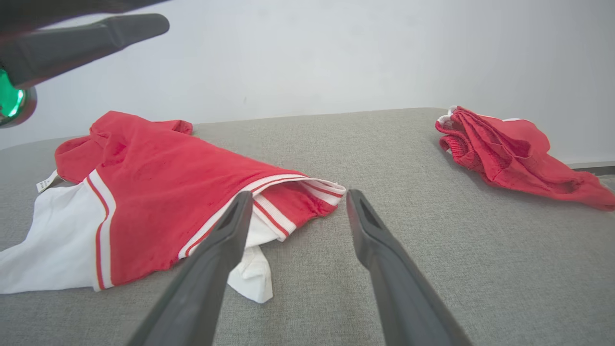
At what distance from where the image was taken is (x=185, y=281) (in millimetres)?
65

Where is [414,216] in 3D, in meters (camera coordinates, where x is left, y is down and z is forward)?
(-0.105, 0.025, 0.230)

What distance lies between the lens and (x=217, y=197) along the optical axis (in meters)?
0.218

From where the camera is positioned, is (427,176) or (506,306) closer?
(506,306)

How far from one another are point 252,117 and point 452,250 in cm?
58.8

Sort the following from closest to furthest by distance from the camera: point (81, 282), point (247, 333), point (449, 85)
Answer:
point (247, 333) < point (81, 282) < point (449, 85)

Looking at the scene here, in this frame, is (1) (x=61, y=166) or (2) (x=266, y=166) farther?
(1) (x=61, y=166)

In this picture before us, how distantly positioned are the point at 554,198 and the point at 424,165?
0.137 meters

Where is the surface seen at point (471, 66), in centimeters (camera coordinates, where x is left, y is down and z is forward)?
(-41.7, -31.8, 59.1)

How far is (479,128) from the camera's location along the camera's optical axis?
0.271 m

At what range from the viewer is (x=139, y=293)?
0.182m

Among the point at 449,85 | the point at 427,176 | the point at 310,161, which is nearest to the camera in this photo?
the point at 427,176

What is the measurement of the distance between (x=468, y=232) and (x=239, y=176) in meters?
0.216

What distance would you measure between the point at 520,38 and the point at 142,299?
0.879m

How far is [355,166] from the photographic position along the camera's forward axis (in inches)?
11.61

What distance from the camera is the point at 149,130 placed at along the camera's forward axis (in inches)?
10.95

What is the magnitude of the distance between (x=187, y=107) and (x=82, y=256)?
525 mm

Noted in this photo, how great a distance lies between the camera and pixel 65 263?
0.199 m

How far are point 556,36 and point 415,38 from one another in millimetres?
364

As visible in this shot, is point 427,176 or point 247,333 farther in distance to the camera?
point 427,176

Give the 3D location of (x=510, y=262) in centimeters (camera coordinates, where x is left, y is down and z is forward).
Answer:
(-16.8, 6.0, 19.0)

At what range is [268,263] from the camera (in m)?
0.199

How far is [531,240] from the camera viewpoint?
0.204 m
